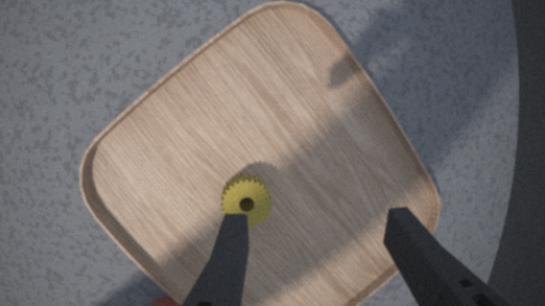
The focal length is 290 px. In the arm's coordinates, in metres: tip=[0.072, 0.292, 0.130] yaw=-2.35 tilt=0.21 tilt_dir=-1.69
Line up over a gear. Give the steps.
Gear: pixel (246, 190)
Going straight down, the gripper lands at: (265, 160)
Error right in the image ≈ -0.016 m
Error up in the image ≈ -0.018 m
Image right, in the arm's axes = (cos(yaw), sin(yaw)) = (cos(-2.35), sin(-2.35)) = (-0.703, -0.711)
Image up, in the arm's axes = (-sin(yaw), cos(yaw)) = (0.711, -0.703)
Move = error right × image right + error up × image up = -0.016 × (-0.703, -0.711) + (-0.018) × (0.711, -0.703) = (-0.002, 0.024) m
Goal = tip + move = (0.072, 0.292) + (-0.002, 0.024) = (0.070, 0.316) m
Length of the move = √((-0.002)² + 0.024²) = 0.024 m
Lined up before the move (within 0.02 m)? 0.024 ≥ 0.02, so no
